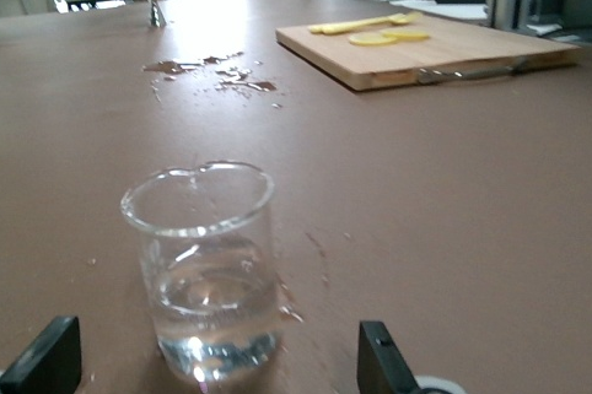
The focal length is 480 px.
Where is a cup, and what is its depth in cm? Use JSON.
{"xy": [229, 282], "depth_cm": 19.6}
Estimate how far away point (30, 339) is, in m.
0.178
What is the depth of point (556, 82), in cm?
42.1
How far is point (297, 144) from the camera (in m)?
0.337
